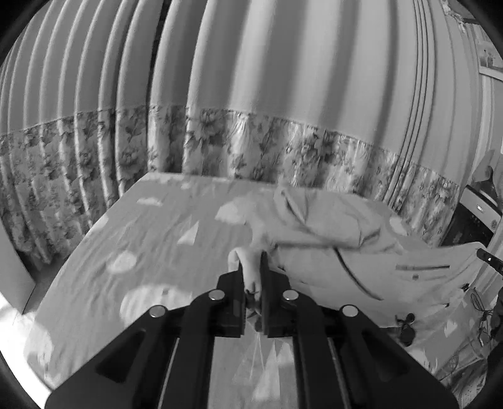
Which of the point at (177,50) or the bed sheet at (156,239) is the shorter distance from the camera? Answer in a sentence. Pretty sure it's the bed sheet at (156,239).
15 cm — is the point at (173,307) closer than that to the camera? no
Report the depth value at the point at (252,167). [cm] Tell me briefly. Somewhere near 70.3 cm.
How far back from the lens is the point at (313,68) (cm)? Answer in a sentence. The depth is 54.6 cm.
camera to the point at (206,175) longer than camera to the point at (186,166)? yes
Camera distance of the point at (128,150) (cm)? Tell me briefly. Looks like 60.0 cm.
